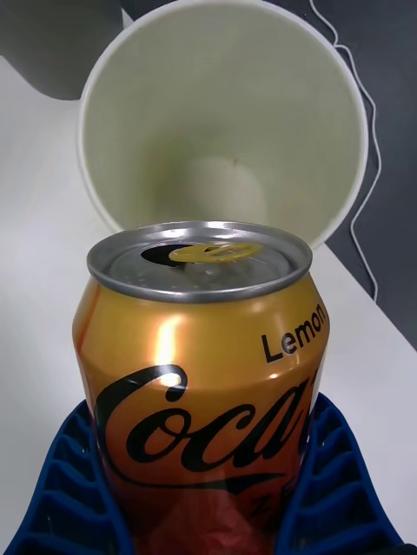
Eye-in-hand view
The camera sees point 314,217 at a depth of 28.8 cm.
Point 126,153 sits 31.5 cm from the camera.
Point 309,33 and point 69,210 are 35.2 cm apart.
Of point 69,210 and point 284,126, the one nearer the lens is point 284,126.
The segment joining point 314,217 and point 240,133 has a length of 16.4 cm.
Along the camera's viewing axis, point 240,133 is 39.2 cm out.
